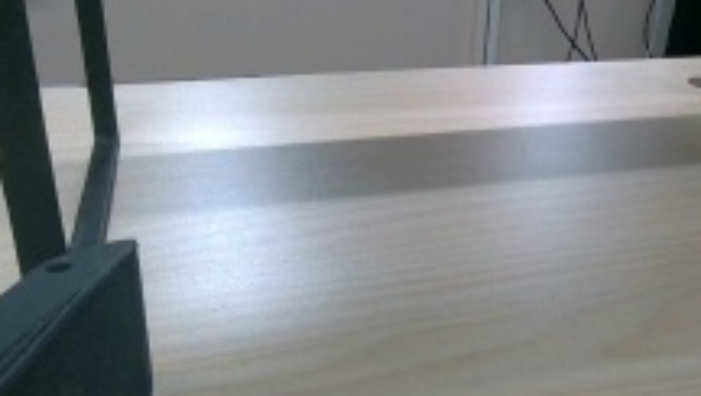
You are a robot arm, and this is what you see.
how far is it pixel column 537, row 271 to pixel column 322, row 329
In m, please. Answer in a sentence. From pixel column 537, row 271 to pixel column 322, row 329 it is 0.076 m.
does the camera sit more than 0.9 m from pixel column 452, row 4 Yes.
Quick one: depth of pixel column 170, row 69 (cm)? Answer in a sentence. Pixel column 170, row 69 is at a depth of 133.4 cm.
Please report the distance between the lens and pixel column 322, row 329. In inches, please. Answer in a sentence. Along the camera's viewing axis, pixel column 322, row 329 is 7.6 in out.
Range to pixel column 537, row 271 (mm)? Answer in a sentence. The distance from the camera to pixel column 537, row 271 is 225 mm.
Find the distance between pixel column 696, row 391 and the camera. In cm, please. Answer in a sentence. From the viewpoint of this photo, pixel column 696, row 391 is 16.9 cm away.
